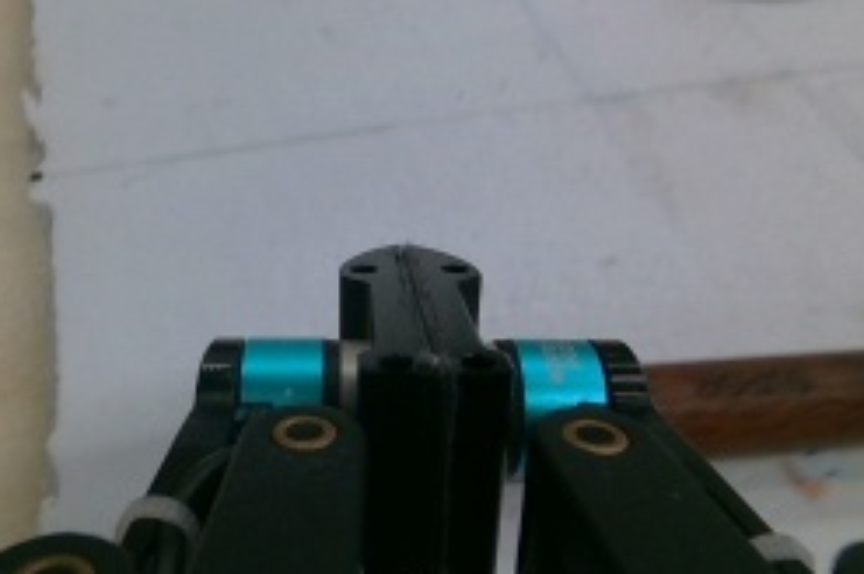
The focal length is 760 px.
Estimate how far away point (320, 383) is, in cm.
8.2
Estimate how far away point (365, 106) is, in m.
0.19
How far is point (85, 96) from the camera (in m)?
0.19
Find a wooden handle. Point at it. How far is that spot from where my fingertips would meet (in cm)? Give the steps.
Where the fingertips would meet: pixel (393, 326), depth ≈ 11.4 cm
Wooden handle: pixel (774, 404), depth ≈ 13.8 cm
Forward = object depth - fingertip depth = 13.8 - 11.4 = 2.4 cm
Right of the fingertips ≈ 7.2 cm
Down from the fingertips ≈ 1.6 cm
Total distance = sqrt(forward^2 + right^2 + down^2) = sqrt(2.4^2 + 7.2^2 + 1.6^2) = 7.8 cm
